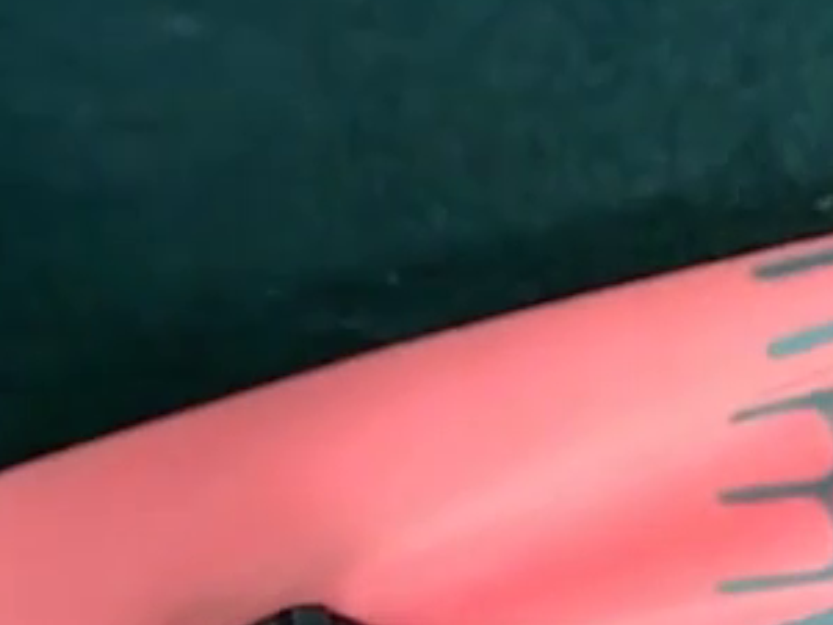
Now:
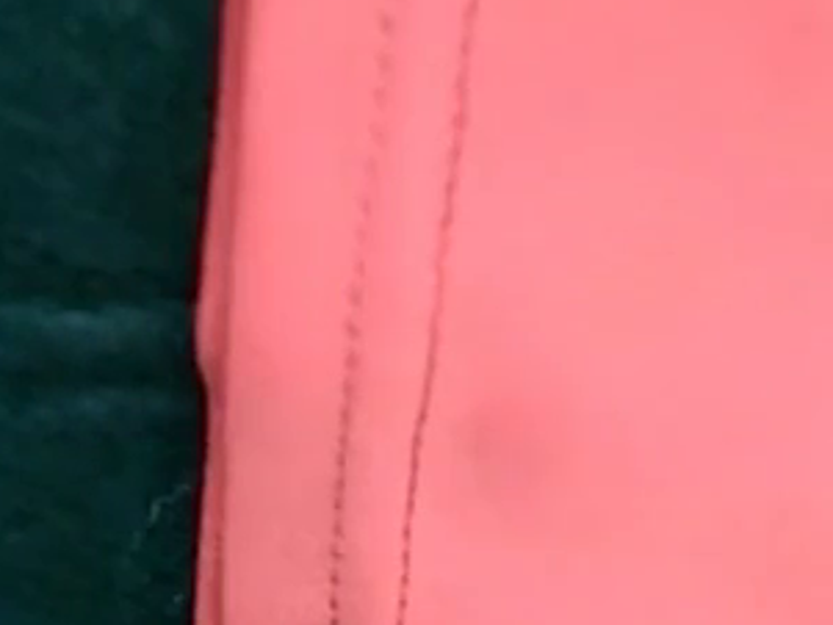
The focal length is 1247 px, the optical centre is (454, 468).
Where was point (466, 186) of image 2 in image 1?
out of view
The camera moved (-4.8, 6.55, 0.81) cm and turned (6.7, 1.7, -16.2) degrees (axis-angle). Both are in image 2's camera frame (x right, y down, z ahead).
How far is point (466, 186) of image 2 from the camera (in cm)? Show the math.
Same point in image 1: out of view, so can't triangulate
Estimated depth ≈ 13.0 cm
